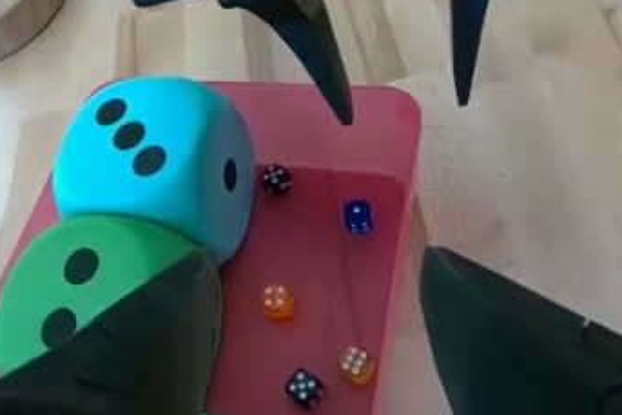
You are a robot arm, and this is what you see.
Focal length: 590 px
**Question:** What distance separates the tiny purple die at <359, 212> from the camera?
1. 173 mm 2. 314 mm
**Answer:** 2. 314 mm

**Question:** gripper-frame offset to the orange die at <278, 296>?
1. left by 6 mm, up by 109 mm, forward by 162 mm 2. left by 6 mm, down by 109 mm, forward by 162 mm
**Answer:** 2. left by 6 mm, down by 109 mm, forward by 162 mm

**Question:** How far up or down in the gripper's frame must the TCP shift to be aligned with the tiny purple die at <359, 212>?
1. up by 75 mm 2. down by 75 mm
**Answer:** 2. down by 75 mm

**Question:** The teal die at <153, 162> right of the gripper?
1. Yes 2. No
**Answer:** 2. No

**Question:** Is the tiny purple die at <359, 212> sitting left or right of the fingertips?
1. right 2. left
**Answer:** 1. right

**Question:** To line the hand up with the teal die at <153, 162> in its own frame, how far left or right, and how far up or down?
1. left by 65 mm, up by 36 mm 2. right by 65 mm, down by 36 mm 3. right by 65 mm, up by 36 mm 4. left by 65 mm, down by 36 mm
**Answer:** 4. left by 65 mm, down by 36 mm

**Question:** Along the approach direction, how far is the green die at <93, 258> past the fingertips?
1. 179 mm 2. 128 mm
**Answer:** 2. 128 mm

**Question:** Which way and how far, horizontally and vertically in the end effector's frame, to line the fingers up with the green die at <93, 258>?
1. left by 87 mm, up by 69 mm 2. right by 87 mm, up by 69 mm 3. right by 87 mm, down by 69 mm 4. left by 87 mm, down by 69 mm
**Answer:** 4. left by 87 mm, down by 69 mm

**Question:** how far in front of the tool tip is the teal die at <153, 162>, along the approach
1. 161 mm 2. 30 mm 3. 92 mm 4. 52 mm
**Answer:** 1. 161 mm

